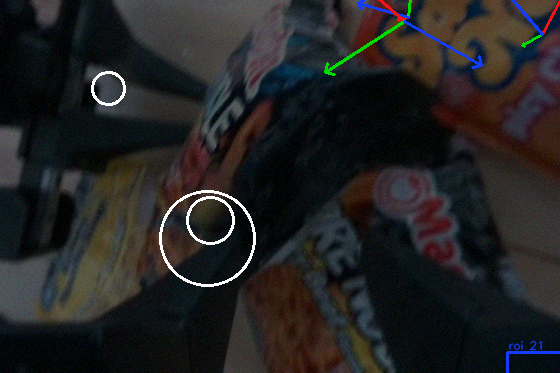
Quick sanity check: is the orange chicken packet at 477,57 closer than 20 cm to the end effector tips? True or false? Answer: True.
